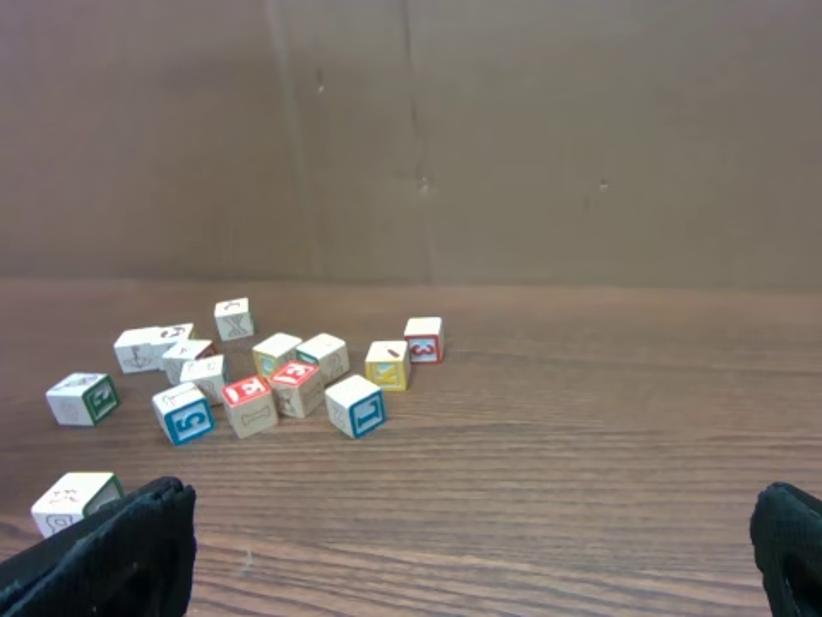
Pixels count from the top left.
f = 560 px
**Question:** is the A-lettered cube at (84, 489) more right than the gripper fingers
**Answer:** no

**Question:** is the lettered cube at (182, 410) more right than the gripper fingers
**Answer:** no

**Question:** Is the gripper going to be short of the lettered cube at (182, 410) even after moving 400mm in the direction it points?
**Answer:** no

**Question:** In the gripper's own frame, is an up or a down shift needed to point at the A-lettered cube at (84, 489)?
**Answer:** down

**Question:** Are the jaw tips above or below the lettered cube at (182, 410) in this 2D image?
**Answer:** below

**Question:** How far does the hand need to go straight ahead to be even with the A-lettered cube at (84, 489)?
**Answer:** 17.8cm

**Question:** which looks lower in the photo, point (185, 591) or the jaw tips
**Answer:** point (185, 591)

